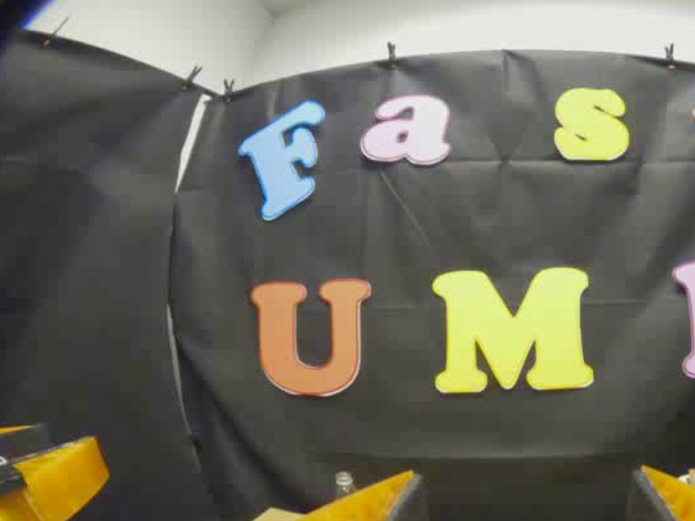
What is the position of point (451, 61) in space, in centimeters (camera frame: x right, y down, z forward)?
(24.0, -68.6, 110.0)

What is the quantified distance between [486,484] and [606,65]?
1375 millimetres

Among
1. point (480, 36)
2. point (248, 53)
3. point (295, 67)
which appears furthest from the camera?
point (248, 53)

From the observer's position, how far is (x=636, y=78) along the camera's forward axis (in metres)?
0.920

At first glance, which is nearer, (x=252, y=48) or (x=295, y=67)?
(x=295, y=67)

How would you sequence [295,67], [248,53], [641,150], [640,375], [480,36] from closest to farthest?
1. [640,375]
2. [641,150]
3. [480,36]
4. [295,67]
5. [248,53]

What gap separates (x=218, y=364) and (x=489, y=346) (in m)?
0.675

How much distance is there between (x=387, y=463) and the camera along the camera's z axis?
0.874 m

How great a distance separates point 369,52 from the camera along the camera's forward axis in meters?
1.307

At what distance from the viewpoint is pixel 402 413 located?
0.894 metres

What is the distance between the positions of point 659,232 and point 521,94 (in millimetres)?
579

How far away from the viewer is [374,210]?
1.033 meters

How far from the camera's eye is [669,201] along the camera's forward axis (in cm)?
79.3

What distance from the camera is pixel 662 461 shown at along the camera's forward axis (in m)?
0.627

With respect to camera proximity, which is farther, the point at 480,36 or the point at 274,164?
the point at 480,36

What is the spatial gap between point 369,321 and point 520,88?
0.825 m

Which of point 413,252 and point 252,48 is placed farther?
point 252,48

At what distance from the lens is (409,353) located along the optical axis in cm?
92.5

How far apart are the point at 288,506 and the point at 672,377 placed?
41.40 inches

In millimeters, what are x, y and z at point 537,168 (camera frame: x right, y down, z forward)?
(452, -275, 942)

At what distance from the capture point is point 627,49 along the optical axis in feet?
3.436

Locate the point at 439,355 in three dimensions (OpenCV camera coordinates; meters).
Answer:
(0.203, 0.244, 0.903)

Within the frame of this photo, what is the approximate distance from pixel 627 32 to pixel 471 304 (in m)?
1.317
